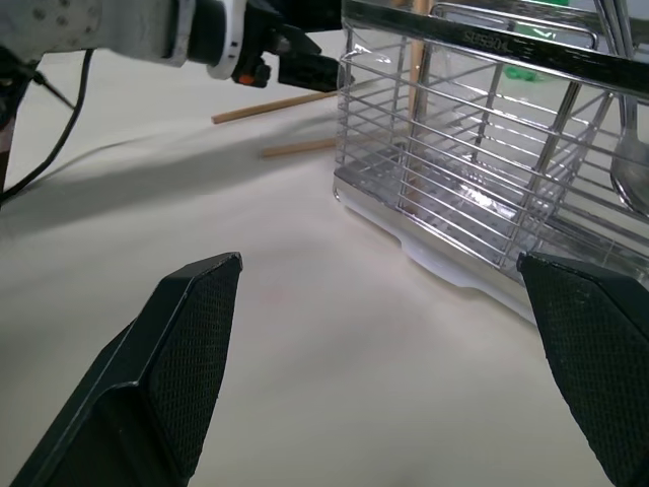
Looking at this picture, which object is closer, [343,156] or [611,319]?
[611,319]

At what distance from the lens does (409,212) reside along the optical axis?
264 mm

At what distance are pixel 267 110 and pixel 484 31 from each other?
1.026ft

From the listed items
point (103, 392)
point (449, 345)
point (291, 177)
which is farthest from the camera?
point (291, 177)

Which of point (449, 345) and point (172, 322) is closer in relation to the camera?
point (172, 322)

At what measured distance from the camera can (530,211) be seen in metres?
0.205

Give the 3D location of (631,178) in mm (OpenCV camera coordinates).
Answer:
(136, -28, 172)

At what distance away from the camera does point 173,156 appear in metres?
0.371

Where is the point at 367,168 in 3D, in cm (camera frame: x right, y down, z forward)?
(3.3, -5.2, 27.9)

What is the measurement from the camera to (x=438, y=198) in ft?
0.803

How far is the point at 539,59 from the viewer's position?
0.156m

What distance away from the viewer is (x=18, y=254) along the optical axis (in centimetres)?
27.2

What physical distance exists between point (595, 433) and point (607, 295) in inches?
0.99

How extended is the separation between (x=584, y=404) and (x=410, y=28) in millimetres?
180

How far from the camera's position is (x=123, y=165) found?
356 mm

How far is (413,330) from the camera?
23.8 cm

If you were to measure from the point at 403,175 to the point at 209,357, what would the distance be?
0.206 meters

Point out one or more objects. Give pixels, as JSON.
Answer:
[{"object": "basket", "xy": [486, 131]}]
